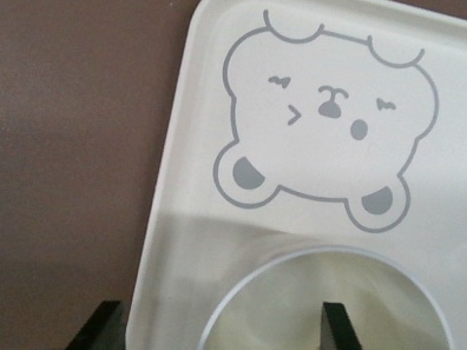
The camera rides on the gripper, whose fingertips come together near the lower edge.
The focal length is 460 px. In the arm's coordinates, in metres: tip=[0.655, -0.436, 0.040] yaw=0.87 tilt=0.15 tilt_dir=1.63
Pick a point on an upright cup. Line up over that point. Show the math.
Upright cup: at (270, 349)
Spot straight below the gripper: (217, 303)
Gap right in the picture ≈ 0.023 m
Gap up in the picture ≈ -0.021 m
Picture right, in the arm's axes = (cos(yaw), sin(yaw)) = (cos(0.87), sin(0.87)) = (0.645, 0.764)
Picture up, in the arm's axes = (-sin(yaw), cos(yaw)) = (-0.764, 0.645)
Move = gap right × picture right + gap up × picture up = 0.023 × (0.645, 0.764) + (-0.021) × (-0.764, 0.645) = (0.031, 0.004) m
Target = tip + move = (0.655, -0.436) + (0.031, 0.004) = (0.686, -0.432) m
Length of the move = √(0.031² + 0.004²) = 0.031 m
Lined up already (within 0.02 m)? 0.031 ≥ 0.02, so no
